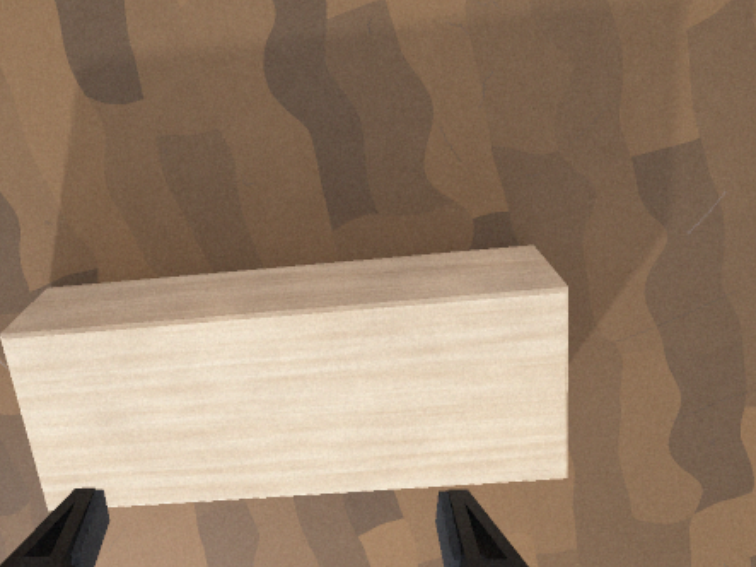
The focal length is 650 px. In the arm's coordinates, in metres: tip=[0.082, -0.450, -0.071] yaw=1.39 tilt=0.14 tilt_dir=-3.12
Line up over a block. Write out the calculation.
Block: pixel (297, 379)
Spot straight below the gripper: (281, 431)
Gap right in the image ≈ 0.004 m
Gap up in the image ≈ 0.015 m
Image right, in the arm's axes = (cos(yaw), sin(yaw)) = (cos(1.39), sin(1.39)) = (0.180, 0.984)
Image up, in the arm's axes = (-sin(yaw), cos(yaw)) = (-0.984, 0.180)
Move = gap right * image right + gap up * image up = 0.004 * (0.180, 0.984) + 0.015 * (-0.984, 0.180) = (-0.014, 0.007) m
Goal = tip + move = (0.082, -0.450) + (-0.014, 0.007) = (0.068, -0.443) m
Distance to move = sqrt((-0.014)^2 + 0.007^2) = 0.016 m
Lined up already (within 0.02 m)? 0.016 < 0.02, so yes
